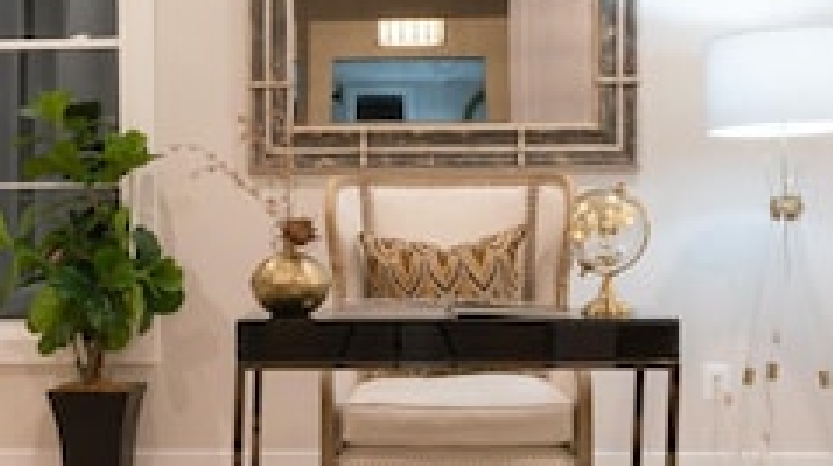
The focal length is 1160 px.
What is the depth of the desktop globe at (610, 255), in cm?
310.0
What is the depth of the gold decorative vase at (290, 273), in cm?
265.8
